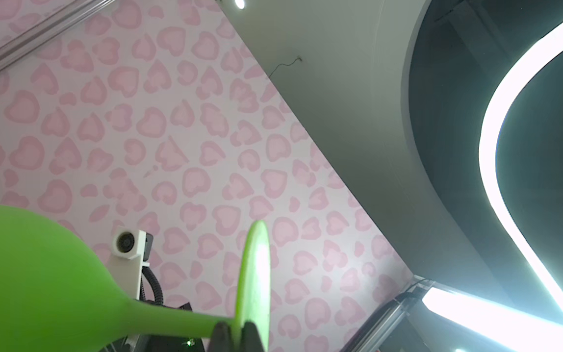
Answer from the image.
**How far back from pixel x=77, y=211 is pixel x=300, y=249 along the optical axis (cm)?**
18.5 cm

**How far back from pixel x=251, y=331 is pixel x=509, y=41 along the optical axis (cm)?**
191.7 cm

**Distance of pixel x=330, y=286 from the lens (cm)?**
89.4 cm

